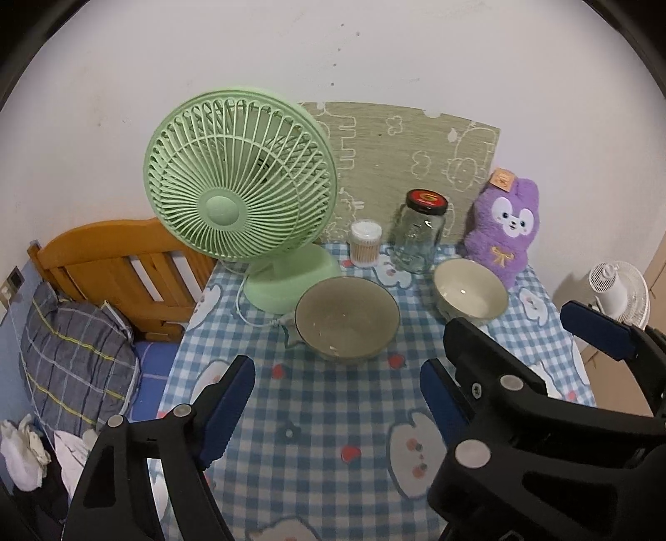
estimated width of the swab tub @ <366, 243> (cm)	5.8
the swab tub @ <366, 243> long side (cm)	8.6
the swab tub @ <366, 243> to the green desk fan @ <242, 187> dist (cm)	26.3
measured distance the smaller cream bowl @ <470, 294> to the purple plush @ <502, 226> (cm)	14.0
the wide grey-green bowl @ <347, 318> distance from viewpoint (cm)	34.9
